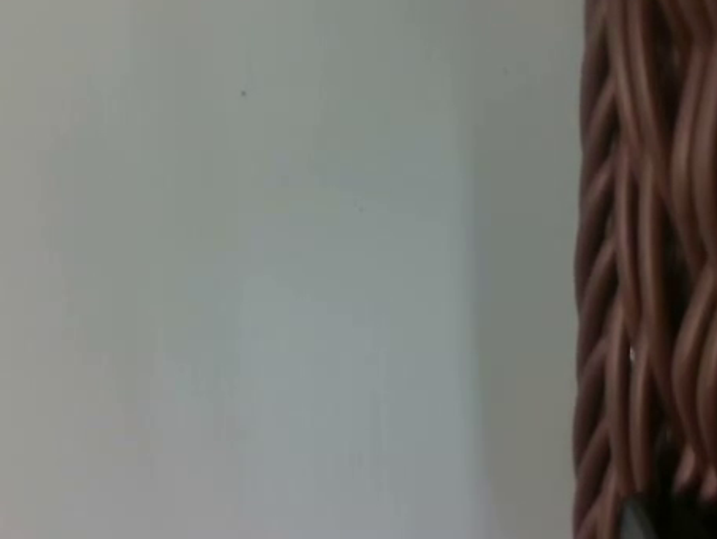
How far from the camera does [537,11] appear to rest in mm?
280

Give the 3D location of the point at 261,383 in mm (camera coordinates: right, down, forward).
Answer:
(-26, 30, 257)

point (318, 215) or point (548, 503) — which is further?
point (548, 503)

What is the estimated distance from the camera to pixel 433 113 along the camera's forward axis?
270 millimetres

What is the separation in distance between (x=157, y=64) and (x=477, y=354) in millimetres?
125

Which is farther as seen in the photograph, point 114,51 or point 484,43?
point 484,43

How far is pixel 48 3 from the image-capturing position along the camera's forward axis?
0.22 meters

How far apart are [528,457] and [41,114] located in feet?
0.58

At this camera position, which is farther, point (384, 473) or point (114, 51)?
point (384, 473)

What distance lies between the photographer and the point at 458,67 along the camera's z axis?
0.27 metres

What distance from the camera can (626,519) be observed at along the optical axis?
0.13 metres

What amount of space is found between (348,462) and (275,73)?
109 mm

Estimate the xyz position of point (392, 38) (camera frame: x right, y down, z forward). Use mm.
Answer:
(9, -62, 261)

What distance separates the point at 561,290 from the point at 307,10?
115 mm

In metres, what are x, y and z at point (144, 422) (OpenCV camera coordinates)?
(-0.054, 0.039, 0.244)

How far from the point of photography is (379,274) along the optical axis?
269 mm

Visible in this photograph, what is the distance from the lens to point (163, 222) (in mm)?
240

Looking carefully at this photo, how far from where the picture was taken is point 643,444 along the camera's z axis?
13.9 centimetres

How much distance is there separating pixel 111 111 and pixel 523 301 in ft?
0.44

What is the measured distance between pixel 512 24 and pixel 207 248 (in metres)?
0.11

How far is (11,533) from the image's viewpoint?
0.23 m
